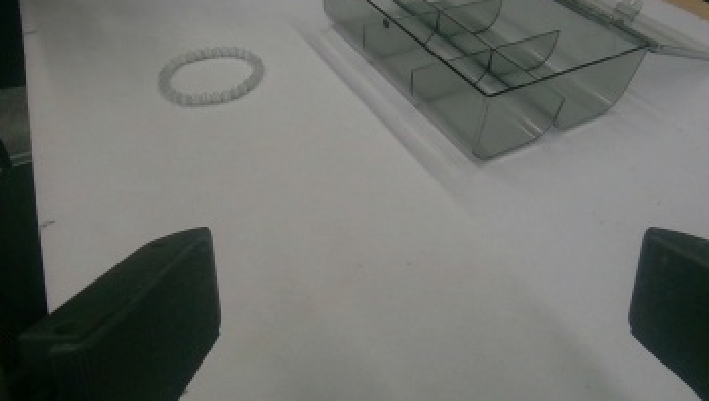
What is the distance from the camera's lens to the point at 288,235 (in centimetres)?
20.3

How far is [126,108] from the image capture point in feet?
0.875

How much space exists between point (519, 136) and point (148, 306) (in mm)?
218

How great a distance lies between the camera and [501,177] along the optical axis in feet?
0.769

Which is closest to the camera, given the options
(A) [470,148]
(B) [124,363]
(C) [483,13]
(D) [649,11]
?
(B) [124,363]

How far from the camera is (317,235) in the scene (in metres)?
0.203

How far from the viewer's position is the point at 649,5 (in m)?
0.393

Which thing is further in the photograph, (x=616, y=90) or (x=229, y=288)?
(x=616, y=90)

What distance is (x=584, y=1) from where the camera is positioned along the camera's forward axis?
384 millimetres

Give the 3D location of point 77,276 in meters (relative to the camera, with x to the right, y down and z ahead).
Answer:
(-0.114, 0.032, 0.186)

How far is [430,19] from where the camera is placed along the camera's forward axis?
1.083 ft

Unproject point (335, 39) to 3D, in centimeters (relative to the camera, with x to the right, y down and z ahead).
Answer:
(-1.4, -12.0, 33.2)

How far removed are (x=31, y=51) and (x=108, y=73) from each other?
6.4 centimetres

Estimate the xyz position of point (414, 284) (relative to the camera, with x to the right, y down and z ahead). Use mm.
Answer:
(26, 36, 187)

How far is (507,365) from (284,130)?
170 mm

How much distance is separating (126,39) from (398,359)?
295mm

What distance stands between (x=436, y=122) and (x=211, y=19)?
20.3cm

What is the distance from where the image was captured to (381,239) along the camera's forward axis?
0.203 meters

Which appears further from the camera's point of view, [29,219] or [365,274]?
[29,219]

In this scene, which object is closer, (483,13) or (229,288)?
(229,288)

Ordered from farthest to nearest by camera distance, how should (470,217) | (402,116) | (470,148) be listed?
(402,116) > (470,148) > (470,217)

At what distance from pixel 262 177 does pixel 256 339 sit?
0.090 meters

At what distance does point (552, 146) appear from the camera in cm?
25.3
